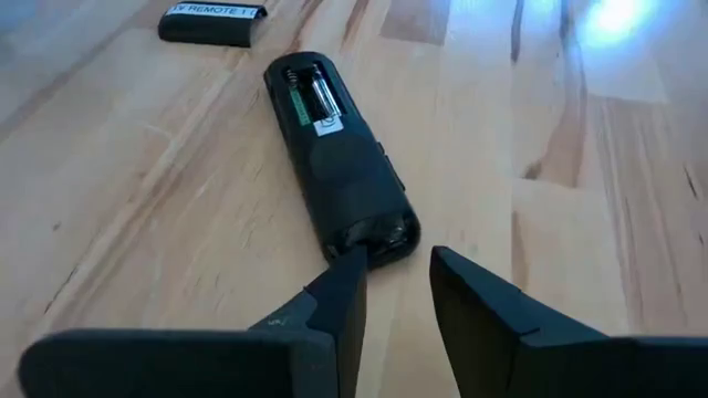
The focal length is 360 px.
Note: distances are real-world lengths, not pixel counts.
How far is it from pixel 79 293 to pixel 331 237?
0.106m

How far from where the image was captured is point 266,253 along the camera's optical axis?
157 millimetres

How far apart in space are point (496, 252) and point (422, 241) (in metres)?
0.033

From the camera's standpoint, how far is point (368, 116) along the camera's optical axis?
7.95 inches

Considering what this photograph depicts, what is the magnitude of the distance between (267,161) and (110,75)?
0.131 meters

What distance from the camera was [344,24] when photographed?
0.256 metres

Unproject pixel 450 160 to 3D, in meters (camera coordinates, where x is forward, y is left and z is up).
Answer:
(0.185, -0.048, 0.021)

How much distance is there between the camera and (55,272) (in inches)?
5.92

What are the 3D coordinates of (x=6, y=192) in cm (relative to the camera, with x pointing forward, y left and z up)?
(17.3, 17.2, 0.4)

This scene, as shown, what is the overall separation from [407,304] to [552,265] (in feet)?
0.223

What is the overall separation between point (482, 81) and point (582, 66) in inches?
2.72

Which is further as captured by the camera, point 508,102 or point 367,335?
point 508,102

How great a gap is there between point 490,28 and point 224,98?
0.619ft

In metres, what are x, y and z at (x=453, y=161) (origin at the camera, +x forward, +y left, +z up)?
(0.185, -0.049, 0.020)

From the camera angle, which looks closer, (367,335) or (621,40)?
(367,335)

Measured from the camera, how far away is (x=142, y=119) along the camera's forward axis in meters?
0.202

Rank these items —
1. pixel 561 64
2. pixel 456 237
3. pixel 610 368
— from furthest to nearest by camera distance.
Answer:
1. pixel 561 64
2. pixel 456 237
3. pixel 610 368

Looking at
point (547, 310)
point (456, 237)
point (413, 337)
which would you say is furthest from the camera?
point (456, 237)

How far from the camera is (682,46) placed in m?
0.239

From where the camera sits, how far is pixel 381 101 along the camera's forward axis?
0.210 metres

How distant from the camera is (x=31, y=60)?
23.3cm

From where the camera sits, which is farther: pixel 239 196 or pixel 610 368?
pixel 239 196

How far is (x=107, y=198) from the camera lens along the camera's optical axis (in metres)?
0.172
